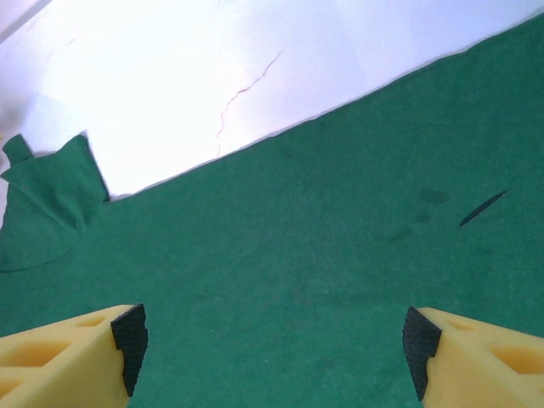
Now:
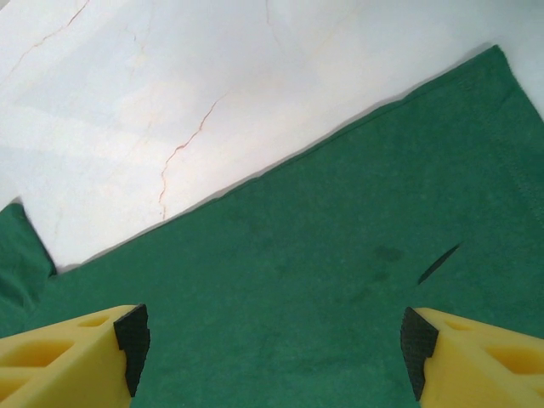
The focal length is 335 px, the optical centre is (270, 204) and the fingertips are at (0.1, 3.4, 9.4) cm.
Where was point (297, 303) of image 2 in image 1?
[337, 240]
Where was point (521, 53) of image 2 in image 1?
out of view
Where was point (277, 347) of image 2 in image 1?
[312, 280]
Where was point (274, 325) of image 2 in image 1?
[311, 260]
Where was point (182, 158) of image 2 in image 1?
[243, 100]
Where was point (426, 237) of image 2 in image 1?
[473, 182]
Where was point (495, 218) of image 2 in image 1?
out of view
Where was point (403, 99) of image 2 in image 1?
[465, 51]
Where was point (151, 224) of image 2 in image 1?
[206, 160]
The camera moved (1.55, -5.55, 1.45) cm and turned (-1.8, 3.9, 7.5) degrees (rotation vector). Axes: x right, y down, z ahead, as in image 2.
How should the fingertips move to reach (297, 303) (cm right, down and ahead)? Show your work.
In image 1: (337, 240)
Lens distortion: small
Corrected for the turn = (337, 240) rotated by (1.8, -3.9, -7.5) degrees = (317, 222)
Disparity in y = 222 - 303 = -81 px
Pixels from centre = 222 - 204 = 18 px
Depth = (focal length · move down - pixels from centre · move ahead) / disparity = (335 · (-5.55) - 18 · 1.45) / (-81) = (-1859.25 - 26.1) / (-81) = -1885.35 / (-81) = 23.3 cm
Right of the camera = (x - centre x) · depth / focal length = (297 - 270) · 23.3 / 335 = 1.9 cm
Down from the camera = (y - centre y) · depth / focal length = (303 - 204) · 23.3 / 335 = 6.9 cm
From the fingertips = (right, down, depth) - fingertips = (1.9, 6.9, 23.3) - (0.1, 3.4, 9.4) = (1.8, 3.5, 13.9) cm
If I closed now, would that point be between the fingertips? no
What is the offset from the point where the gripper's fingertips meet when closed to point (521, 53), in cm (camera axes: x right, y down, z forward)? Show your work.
In image 1: out of view, so can't triangulate
Depth by eye ≈ 18.4 cm
Right of the camera ≈ 14.0 cm
Down from the camera ≈ -8.4 cm
From the fingertips = (right, down, depth) - fingertips = (14.0, -8.4, 18.4) - (0.1, 3.4, 9.4) = (13.9, -11.8, 9.0) cm
If I closed now, would that point be between the fingertips? no
